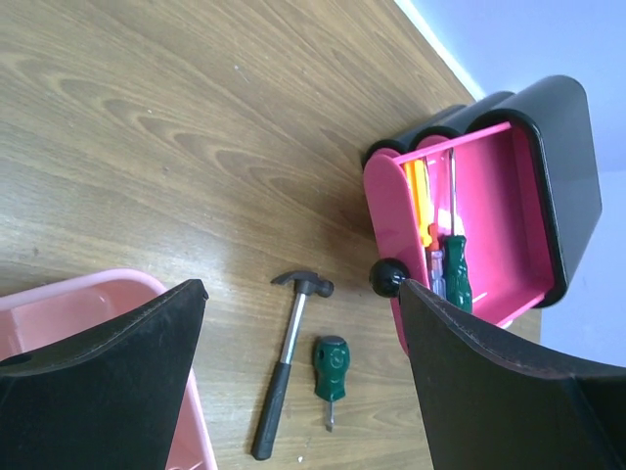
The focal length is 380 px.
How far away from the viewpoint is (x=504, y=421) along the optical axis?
6.8 cm

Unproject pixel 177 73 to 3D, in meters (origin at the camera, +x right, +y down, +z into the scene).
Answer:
(-0.106, -0.127, 0.292)

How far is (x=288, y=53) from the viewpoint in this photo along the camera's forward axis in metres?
0.370

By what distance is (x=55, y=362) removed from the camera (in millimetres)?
72

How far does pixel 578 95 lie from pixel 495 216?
17.4 cm

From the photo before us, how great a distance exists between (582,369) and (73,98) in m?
0.293

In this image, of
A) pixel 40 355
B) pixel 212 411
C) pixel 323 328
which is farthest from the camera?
pixel 323 328

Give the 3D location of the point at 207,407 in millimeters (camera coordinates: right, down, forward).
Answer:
(-85, 132, 299)

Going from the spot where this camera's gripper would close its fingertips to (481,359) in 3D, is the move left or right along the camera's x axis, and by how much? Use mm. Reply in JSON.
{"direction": "right", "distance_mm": 40}

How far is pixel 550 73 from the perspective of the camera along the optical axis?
0.616 metres

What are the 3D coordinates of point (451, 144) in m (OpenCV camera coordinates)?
(0.102, -0.072, 0.287)

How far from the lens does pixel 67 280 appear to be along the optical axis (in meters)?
0.168

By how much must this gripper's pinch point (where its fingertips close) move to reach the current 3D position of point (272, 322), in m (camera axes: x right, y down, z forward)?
(-0.033, 0.056, 0.196)

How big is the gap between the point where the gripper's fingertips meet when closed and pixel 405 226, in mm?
151

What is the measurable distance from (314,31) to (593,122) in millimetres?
616

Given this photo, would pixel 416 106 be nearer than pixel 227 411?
No

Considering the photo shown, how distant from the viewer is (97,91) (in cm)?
25.4

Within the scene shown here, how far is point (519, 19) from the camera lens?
0.528 meters

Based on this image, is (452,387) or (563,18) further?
(563,18)

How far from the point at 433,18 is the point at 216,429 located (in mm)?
590

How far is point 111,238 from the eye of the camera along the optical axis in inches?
10.10

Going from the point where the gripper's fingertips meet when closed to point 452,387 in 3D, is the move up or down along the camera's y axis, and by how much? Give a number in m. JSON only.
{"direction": "down", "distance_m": 0.018}

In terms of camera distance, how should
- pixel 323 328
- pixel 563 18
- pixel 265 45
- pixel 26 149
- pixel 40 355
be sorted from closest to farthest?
pixel 40 355
pixel 26 149
pixel 265 45
pixel 323 328
pixel 563 18

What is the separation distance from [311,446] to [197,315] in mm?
291

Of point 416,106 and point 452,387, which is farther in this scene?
point 416,106

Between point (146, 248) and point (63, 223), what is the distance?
53 millimetres

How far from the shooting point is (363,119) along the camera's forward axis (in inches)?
17.54
